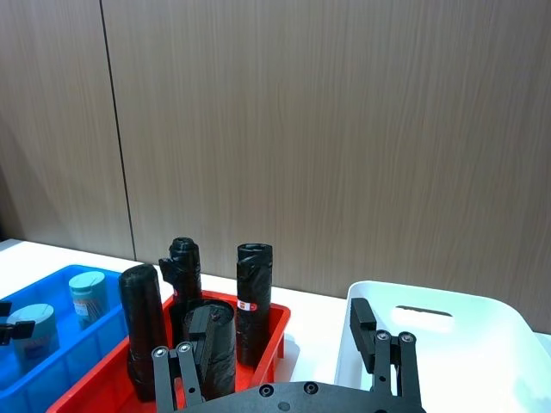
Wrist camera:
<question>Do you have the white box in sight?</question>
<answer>yes</answer>
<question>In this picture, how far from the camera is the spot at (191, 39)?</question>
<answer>approx. 22.2 inches</answer>
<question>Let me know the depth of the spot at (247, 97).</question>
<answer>approx. 22.2 inches</answer>
